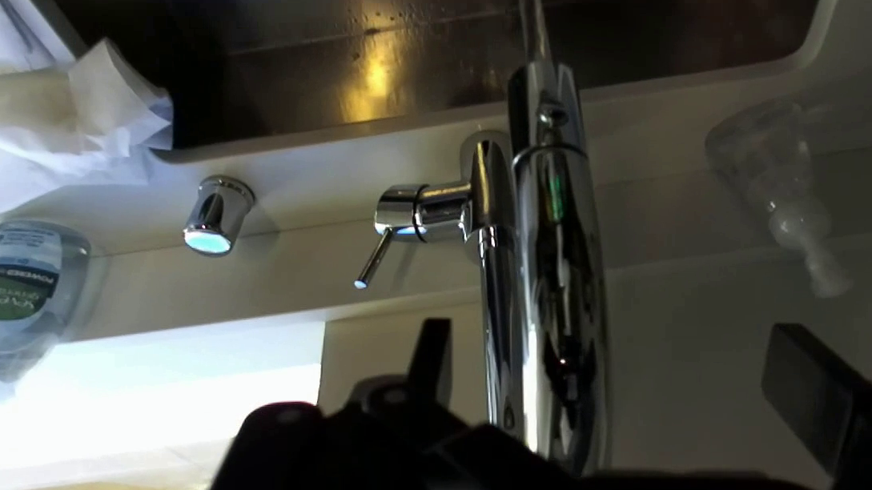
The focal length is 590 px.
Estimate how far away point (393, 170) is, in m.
0.54
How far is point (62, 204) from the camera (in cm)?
53.3
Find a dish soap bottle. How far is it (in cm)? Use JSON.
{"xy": [24, 279], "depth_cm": 51.0}
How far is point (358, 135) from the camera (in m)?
0.51
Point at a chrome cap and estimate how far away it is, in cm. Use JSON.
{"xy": [219, 214], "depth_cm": 51.1}
